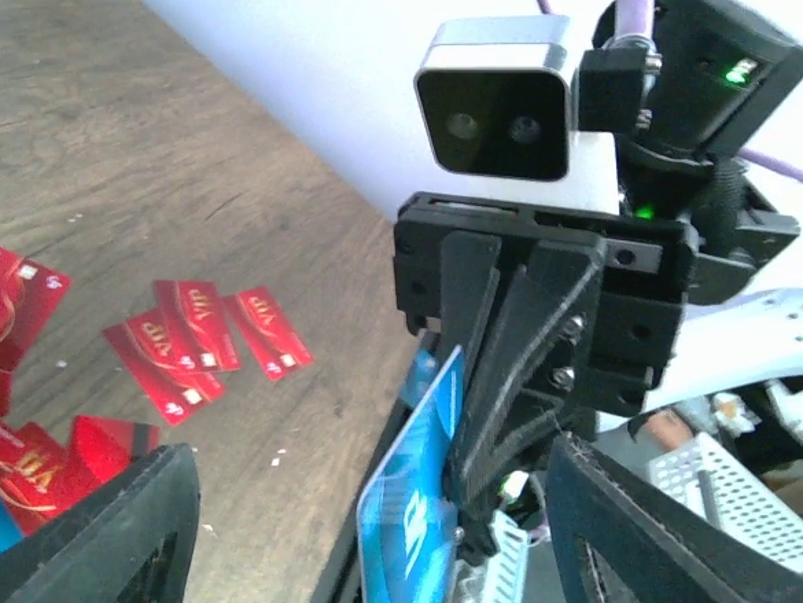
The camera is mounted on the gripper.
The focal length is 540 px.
> If we keep only the pixel columns to the left of the red card seen at (191, 306)'s center, is the bright blue VIP card seen at (408, 524)'s center kept?
(A) no (B) yes
A
> Counting items across the picture from one side, which side, right or left, should you count from for the bright blue VIP card seen at (408, 524) to be counted before the red card seen at (191, 306)?
(A) left (B) right
B
> In a coordinate system for this image where y increases upward, would the bright blue VIP card seen at (408, 524) get a higher y value than the red card seen at (191, 306)?
(A) yes (B) no
B
> If you spun the picture half a turn, which of the red card seen at (191, 306) or the bright blue VIP card seen at (408, 524) would sit lower in the frame?
(A) the red card (B) the bright blue VIP card
A
